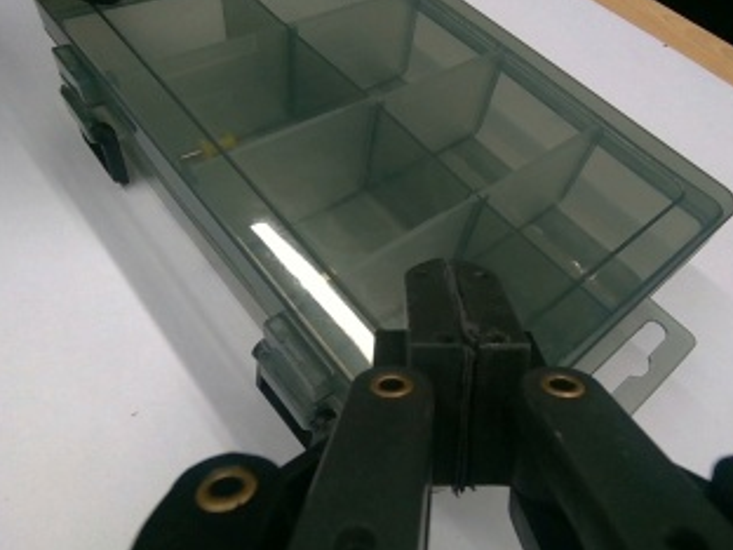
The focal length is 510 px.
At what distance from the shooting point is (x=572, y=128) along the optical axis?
181 millimetres

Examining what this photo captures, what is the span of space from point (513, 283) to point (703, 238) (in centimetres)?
6.5

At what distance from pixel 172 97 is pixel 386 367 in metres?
0.11

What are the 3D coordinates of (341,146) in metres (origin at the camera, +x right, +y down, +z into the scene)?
(-0.008, -0.042, 0.166)

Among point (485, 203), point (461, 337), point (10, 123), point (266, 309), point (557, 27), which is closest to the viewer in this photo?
point (461, 337)

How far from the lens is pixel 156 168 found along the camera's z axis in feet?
0.49

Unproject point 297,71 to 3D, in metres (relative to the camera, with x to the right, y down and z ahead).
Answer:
(-0.025, -0.075, 0.190)

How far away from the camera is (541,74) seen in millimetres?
181

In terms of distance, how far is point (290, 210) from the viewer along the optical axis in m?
0.17

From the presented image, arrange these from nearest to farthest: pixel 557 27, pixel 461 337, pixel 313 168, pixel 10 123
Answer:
1. pixel 461 337
2. pixel 313 168
3. pixel 10 123
4. pixel 557 27

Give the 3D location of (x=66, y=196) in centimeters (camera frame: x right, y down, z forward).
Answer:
(-10.3, -2.7, 18.2)

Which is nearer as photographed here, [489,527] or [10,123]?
[489,527]

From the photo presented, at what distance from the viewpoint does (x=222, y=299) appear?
0.17 metres

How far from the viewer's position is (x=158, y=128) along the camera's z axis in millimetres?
141

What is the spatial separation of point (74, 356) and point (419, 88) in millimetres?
135

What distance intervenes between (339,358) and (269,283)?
2.5cm

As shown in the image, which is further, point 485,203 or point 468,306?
point 485,203

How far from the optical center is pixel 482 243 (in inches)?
5.59

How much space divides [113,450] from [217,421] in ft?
0.09

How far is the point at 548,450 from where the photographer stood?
61 mm

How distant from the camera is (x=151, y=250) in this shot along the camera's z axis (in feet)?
0.57

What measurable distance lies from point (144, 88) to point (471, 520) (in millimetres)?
151

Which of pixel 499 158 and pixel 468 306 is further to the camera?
pixel 499 158
